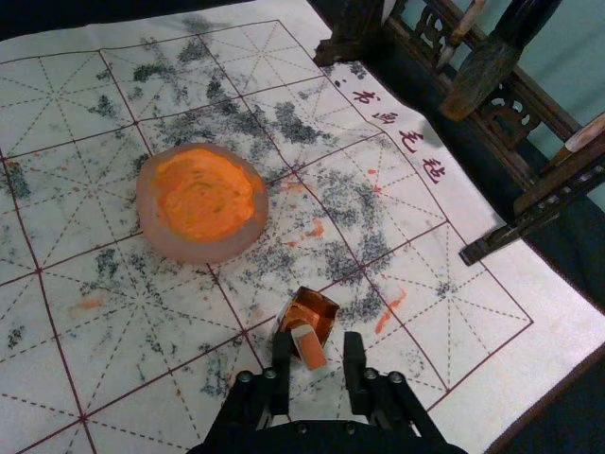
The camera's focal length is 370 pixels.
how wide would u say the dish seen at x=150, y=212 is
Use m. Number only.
0.093
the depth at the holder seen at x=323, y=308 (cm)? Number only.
21.1
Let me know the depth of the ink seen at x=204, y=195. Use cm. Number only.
27.3
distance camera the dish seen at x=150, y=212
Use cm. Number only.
25.7
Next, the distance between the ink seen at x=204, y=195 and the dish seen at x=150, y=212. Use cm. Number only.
3.9
